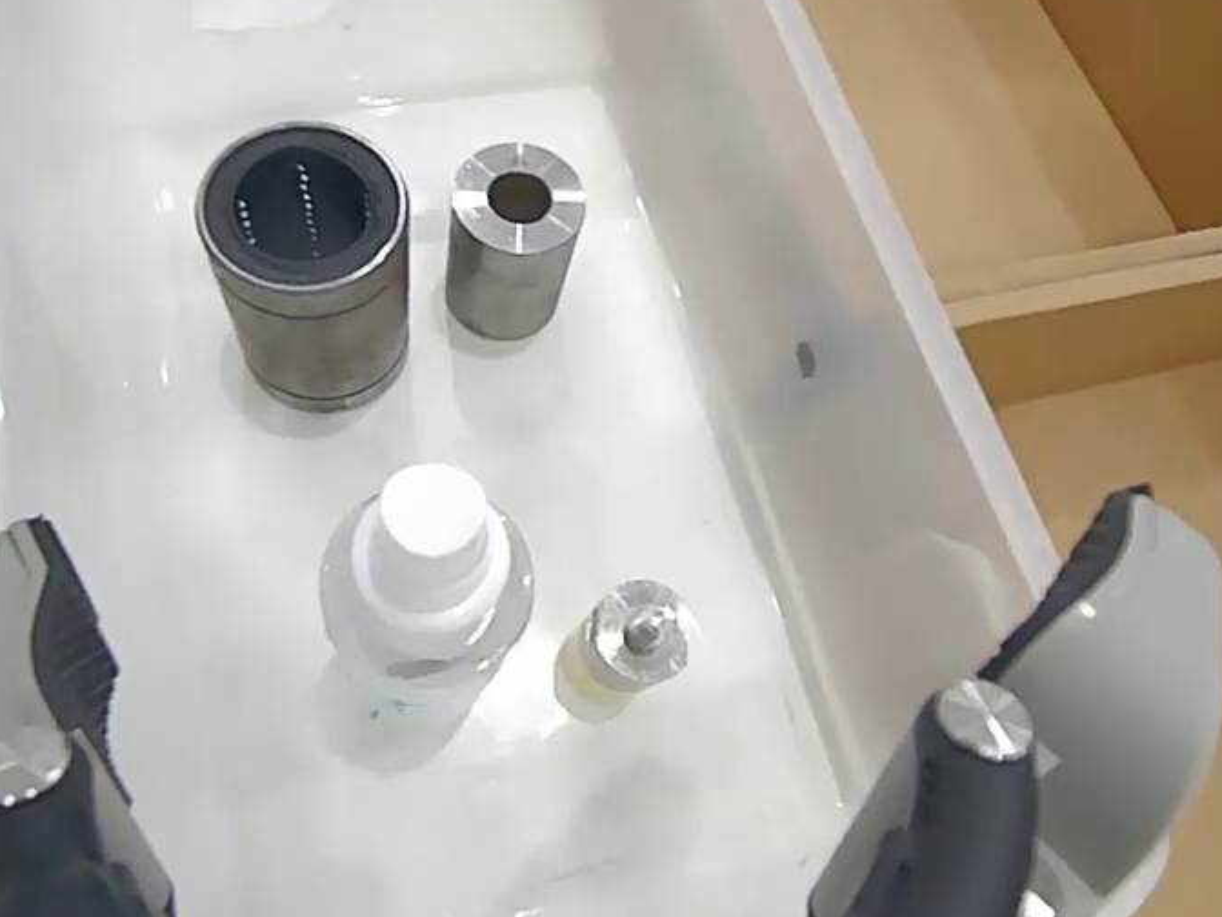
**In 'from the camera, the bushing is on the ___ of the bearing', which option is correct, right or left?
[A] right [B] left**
A

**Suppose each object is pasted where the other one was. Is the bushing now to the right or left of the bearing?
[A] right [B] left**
B

